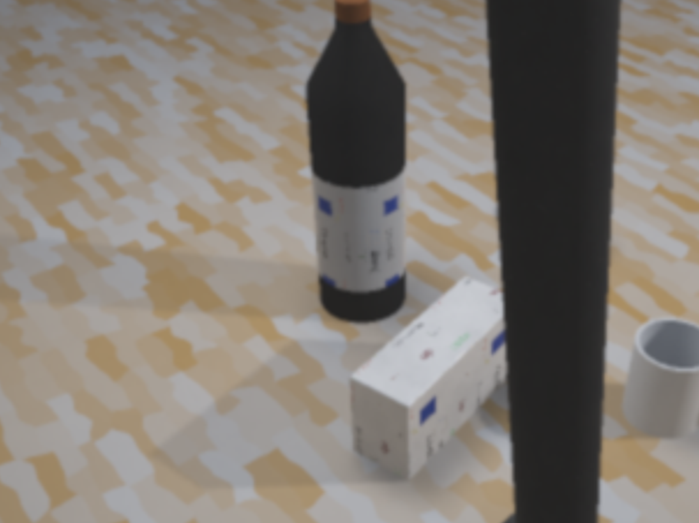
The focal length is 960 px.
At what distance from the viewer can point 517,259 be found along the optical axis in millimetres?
411

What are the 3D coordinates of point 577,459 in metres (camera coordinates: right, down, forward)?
(0.118, 0.102, 0.486)

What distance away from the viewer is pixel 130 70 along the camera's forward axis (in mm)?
1456

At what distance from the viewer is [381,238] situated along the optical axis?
0.90 meters

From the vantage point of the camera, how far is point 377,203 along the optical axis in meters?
0.88

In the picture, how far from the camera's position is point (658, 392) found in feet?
2.57

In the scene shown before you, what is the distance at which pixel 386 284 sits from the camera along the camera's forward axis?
933 mm

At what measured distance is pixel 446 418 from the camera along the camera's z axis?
798 millimetres

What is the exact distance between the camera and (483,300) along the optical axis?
83.6 cm

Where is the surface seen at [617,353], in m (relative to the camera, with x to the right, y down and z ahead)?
(0.255, 0.088, 0.901)

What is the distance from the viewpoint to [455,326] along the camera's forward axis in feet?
2.65
